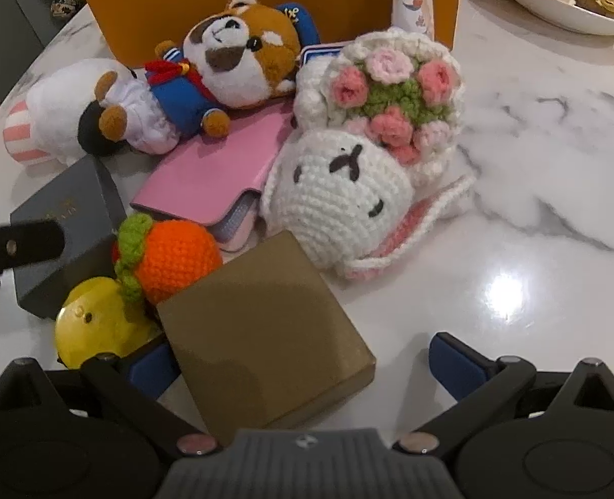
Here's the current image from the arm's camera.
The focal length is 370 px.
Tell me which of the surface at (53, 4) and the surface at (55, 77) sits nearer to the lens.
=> the surface at (55, 77)
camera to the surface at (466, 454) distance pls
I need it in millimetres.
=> 53 millimetres
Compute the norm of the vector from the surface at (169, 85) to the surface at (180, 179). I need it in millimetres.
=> 52 millimetres
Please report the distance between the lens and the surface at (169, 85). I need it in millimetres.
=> 178 millimetres
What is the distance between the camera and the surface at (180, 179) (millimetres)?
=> 190 millimetres
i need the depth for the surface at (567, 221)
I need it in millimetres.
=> 170 millimetres
